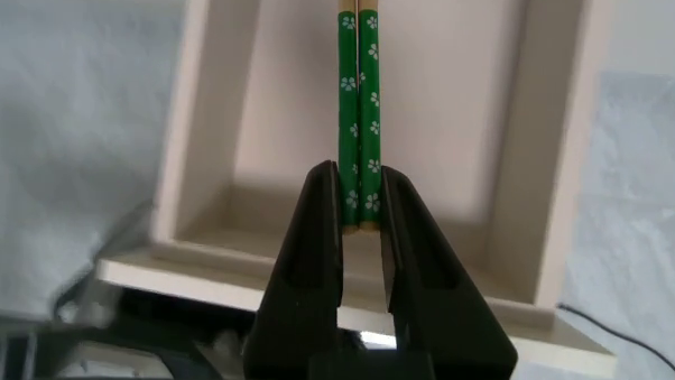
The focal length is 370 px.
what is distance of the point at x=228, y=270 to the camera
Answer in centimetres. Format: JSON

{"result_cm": 32.2}

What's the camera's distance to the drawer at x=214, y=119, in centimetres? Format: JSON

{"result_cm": 40.2}

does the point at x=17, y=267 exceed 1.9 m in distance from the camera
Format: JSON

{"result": false}

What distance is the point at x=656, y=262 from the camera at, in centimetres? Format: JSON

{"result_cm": 80.6}

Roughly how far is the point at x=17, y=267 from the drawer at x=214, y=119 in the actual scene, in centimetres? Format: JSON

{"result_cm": 87.7}

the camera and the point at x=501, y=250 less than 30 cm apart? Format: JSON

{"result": false}

